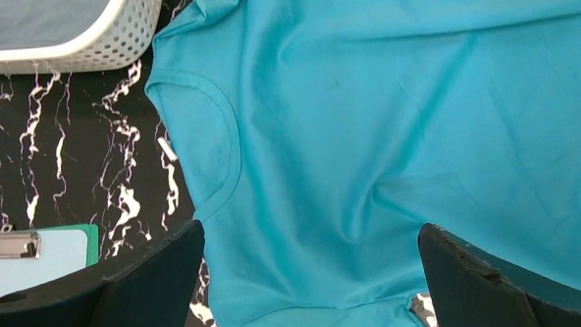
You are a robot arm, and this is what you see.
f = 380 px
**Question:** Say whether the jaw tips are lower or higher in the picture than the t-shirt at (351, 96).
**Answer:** In the picture, the jaw tips appear lower than the t-shirt at (351, 96).

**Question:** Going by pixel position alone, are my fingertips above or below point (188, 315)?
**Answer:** In the shot, the fingertips are above point (188, 315).

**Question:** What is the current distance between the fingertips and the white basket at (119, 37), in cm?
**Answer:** I estimate 33.4 cm.

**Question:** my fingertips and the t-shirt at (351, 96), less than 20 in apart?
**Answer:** Yes.

